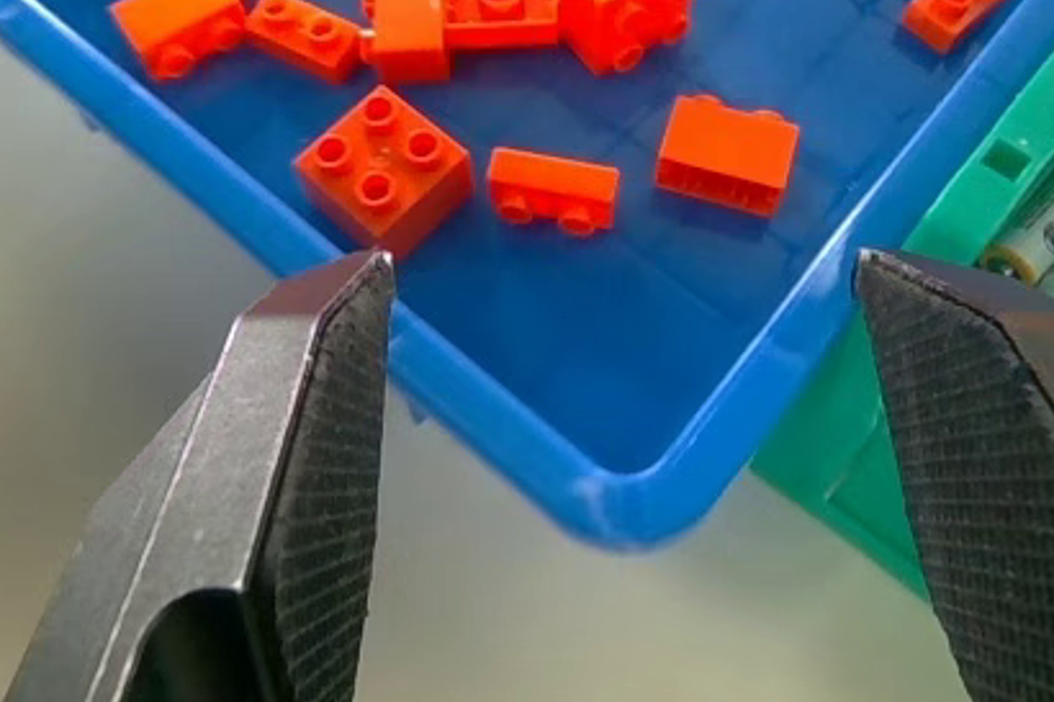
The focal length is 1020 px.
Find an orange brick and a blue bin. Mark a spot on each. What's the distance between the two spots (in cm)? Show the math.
Orange brick: at (384, 171), depth ≈ 22.9 cm
Blue bin: at (620, 369), depth ≈ 22.0 cm
Offset in the image plane ≈ 6.8 cm
Depth offset = 22.9 − 22.0 = 0.9 cm
Straight-line distance = √(offset in the image plane² + depth offset²) = √(6.8² + 0.9²) = 6.9 cm
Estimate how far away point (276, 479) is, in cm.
6.4
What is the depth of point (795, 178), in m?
0.240
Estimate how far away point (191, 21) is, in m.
0.256
